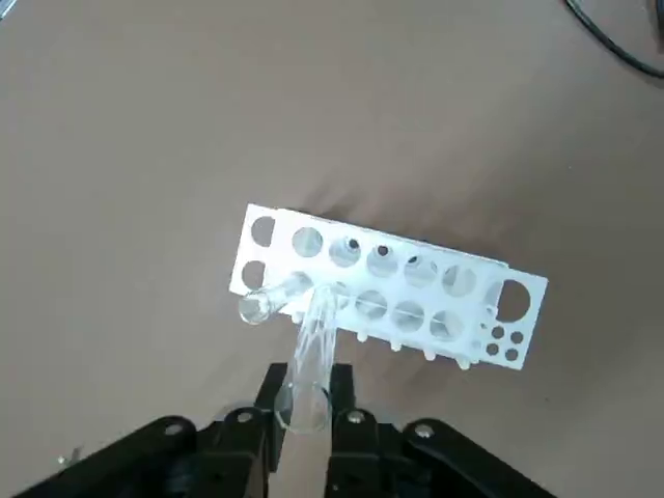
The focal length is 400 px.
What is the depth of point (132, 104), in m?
0.403
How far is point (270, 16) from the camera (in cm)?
38.1
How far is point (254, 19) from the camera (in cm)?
38.3
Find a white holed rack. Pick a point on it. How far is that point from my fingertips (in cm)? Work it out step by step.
Where the fingertips would meet: pixel (312, 385), depth: about 15.6 cm
White holed rack: pixel (385, 296), depth: about 29.1 cm
Forward = object depth - fingertip depth = 29.1 - 15.6 = 13.5 cm
Right of the fingertips: about 4.5 cm
Down from the fingertips: about -2.1 cm
Total distance = sqrt(forward^2 + right^2 + down^2) = sqrt(13.5^2 + 4.5^2 + (-2.1)^2) = 14.4 cm
